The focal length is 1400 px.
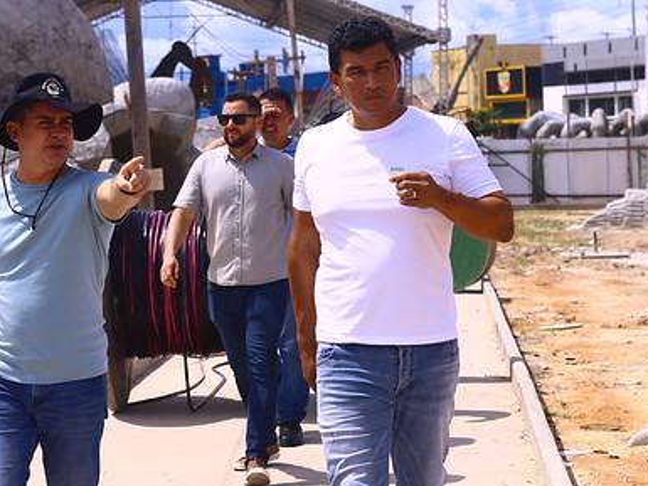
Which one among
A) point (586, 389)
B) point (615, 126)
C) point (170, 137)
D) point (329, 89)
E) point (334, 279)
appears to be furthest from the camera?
point (615, 126)

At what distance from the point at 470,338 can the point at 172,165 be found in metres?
12.9

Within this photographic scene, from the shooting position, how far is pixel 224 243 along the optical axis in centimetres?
802

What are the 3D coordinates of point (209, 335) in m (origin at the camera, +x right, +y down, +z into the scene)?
(-0.79, 0.64, 9.58)

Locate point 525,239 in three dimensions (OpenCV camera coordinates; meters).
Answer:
(4.20, -0.07, 29.52)

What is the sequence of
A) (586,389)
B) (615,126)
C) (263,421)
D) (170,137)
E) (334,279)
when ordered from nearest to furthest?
(334,279)
(263,421)
(586,389)
(170,137)
(615,126)

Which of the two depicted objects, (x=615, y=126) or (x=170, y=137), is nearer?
(x=170, y=137)

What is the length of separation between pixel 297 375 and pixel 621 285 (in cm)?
1180

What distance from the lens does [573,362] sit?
1253 cm

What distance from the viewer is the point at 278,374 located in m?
8.28

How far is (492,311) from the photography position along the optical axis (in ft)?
50.1

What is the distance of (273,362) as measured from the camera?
789 centimetres

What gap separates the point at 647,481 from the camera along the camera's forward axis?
24.8 ft

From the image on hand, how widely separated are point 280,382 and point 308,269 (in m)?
3.97

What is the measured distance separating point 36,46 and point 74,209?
20984 millimetres

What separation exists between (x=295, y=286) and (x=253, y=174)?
3.34 meters

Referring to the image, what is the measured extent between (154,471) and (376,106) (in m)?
4.19

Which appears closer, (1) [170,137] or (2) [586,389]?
(2) [586,389]

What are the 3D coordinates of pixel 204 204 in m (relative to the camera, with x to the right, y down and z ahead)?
(-0.72, -0.23, 8.39)

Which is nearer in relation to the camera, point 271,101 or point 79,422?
point 79,422

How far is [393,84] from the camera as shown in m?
4.61

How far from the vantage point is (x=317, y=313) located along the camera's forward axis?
15.7 feet

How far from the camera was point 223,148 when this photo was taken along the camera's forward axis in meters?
8.47
